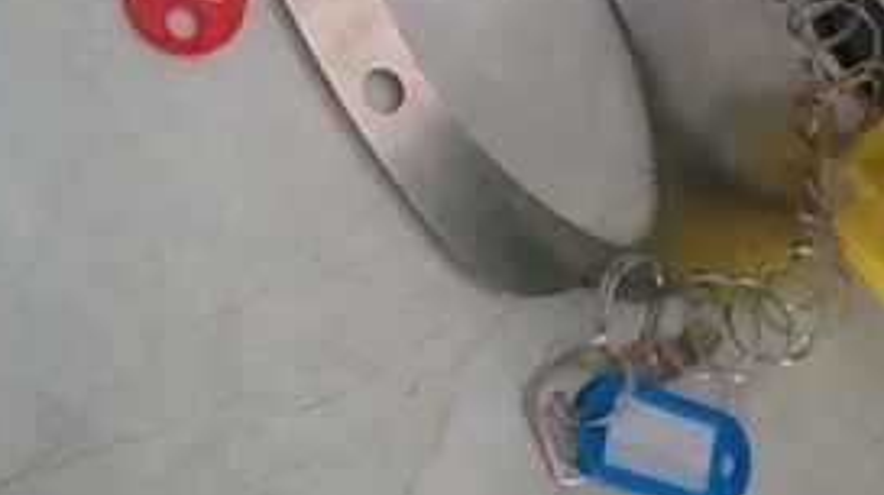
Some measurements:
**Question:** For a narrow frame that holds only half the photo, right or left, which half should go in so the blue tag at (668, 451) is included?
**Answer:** right

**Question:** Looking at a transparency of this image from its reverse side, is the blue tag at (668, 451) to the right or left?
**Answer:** left

